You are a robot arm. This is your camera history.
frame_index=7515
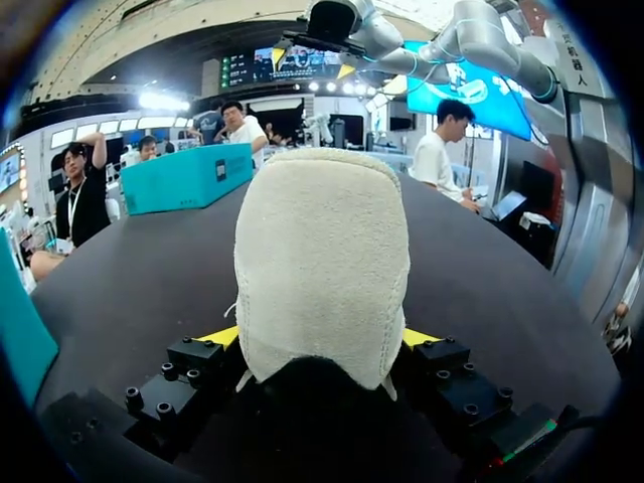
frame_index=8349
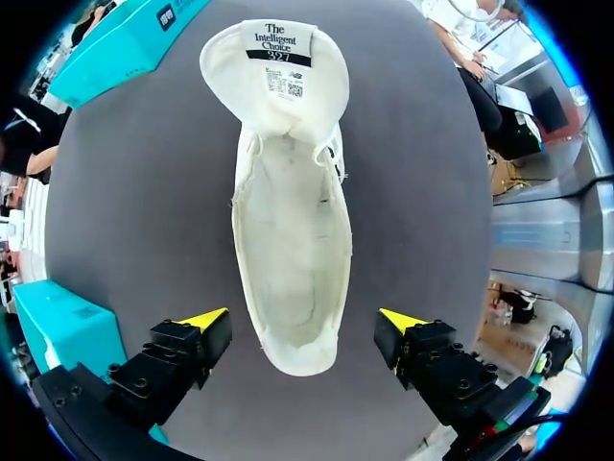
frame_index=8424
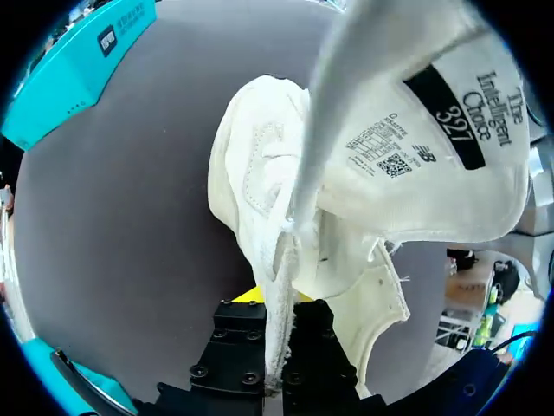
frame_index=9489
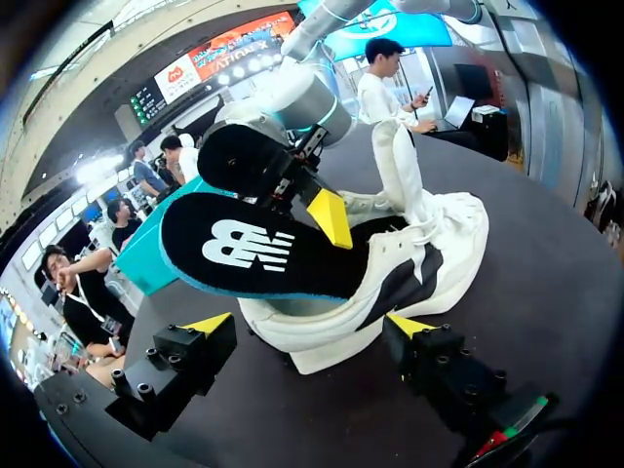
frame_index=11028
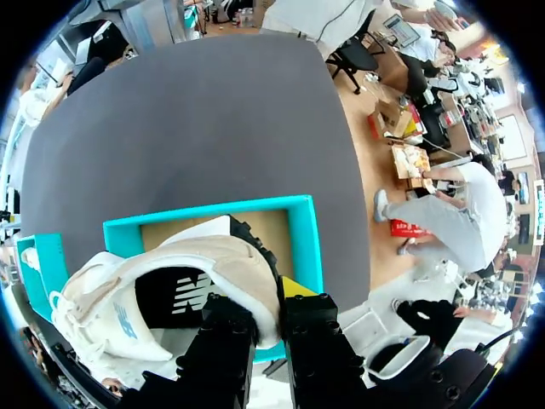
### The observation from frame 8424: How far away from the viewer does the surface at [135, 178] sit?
6.0 inches.

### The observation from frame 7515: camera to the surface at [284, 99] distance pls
183.1 inches.

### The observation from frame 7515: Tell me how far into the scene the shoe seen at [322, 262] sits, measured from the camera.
2.4 inches.

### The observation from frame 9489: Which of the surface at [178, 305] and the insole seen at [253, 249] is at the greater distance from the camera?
The surface at [178, 305].

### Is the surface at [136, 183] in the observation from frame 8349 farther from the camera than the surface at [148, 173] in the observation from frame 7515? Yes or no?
No.

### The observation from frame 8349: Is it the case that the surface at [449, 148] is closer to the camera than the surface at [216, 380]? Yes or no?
No.

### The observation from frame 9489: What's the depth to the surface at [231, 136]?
6.1 inches.

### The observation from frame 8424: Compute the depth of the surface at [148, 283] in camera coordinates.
5.6 inches.

